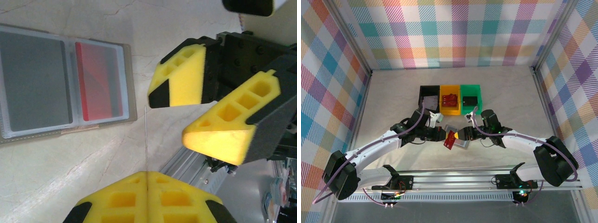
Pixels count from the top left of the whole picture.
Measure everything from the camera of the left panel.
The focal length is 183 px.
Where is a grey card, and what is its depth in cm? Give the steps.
Pixel: (37, 79)
Edge pixels: (30, 35), (41, 127)
Size in the image = √((41 − 30)² + (127 − 35)²) = 93 px
True size ≈ 8.6 cm
Depth = focal length × true size / size in the image = 183 × 8.6 / 93 = 16.9 cm
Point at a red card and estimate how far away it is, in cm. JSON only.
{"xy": [98, 81], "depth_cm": 20.9}
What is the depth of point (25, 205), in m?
0.167
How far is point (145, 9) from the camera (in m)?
0.279
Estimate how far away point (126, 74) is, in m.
0.243
